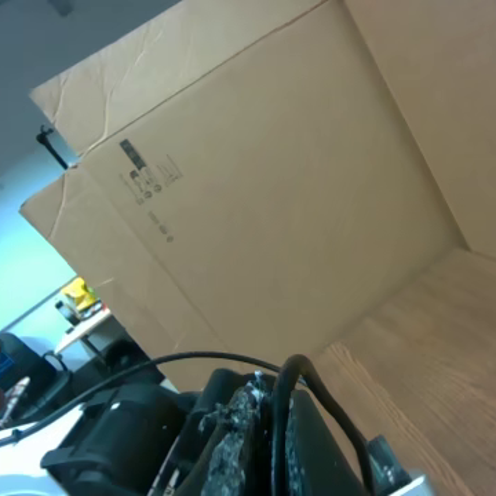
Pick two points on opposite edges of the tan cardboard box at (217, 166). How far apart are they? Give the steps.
Real span ≈ 79.3 cm
Edges: (137, 32), (323, 343)
Apparent span = sqrt((323 - 137)^2 + (343 - 32)^2) = 362 px
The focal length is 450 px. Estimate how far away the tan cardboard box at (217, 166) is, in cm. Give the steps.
Depth = focal length * real span / apparent span = 450 * 79.3 / 362 = 98.6 cm
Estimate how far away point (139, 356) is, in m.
3.528
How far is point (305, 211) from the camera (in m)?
1.020
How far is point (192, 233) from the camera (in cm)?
96.8
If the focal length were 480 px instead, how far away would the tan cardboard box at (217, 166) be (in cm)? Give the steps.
Depth = focal length * real span / apparent span = 480 * 79.3 / 362 = 105.1 cm
